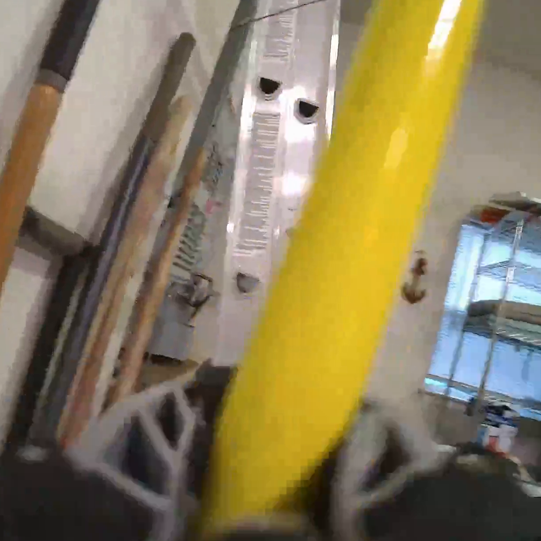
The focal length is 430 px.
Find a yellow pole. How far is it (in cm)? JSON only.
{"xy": [307, 362], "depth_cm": 8.9}
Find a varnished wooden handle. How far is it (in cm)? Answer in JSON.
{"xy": [158, 277], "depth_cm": 76.3}
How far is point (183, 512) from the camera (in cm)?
7.3
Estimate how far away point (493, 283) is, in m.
2.628
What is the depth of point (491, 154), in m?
2.829
